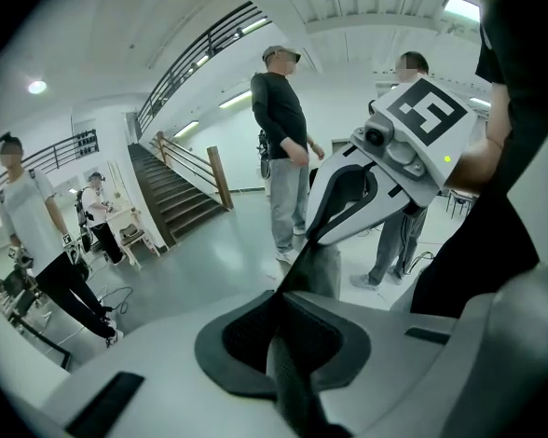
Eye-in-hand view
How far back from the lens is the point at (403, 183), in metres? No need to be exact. 0.09 m
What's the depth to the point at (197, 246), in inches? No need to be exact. 67 in
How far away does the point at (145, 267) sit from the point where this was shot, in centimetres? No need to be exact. 139 cm
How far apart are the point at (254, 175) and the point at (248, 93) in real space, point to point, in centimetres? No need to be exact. 196 cm
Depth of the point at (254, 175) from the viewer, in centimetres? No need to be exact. 371 cm
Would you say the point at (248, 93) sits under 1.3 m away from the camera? No
